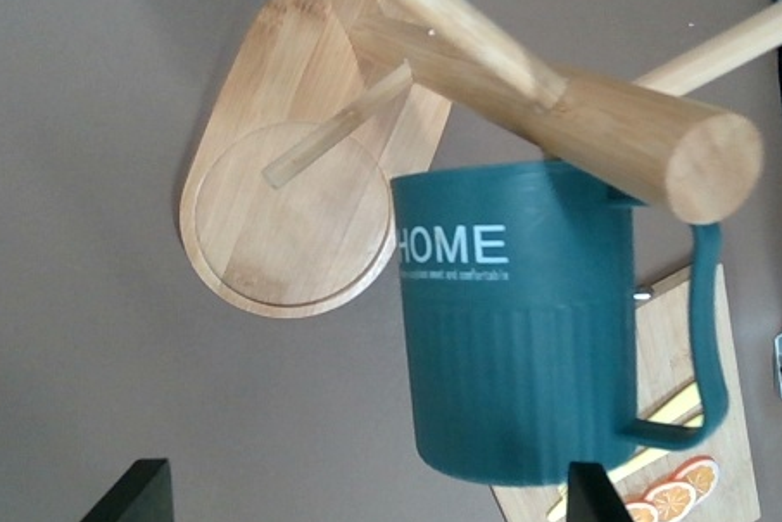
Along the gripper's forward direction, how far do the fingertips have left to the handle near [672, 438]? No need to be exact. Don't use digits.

thirty-six millimetres

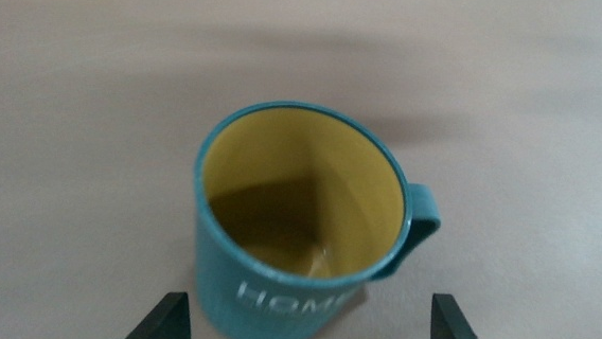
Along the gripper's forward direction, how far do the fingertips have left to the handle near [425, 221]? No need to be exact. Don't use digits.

eighteen millimetres

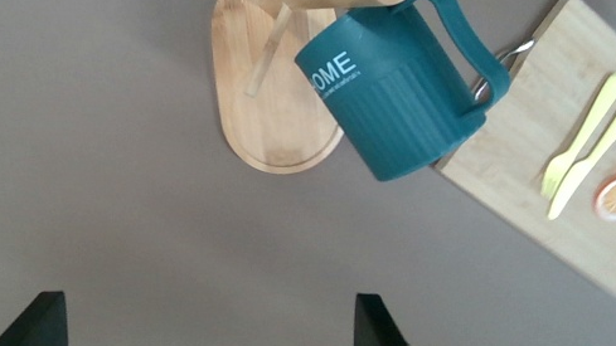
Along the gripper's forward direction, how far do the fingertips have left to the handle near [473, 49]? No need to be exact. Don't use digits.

one hundred one millimetres

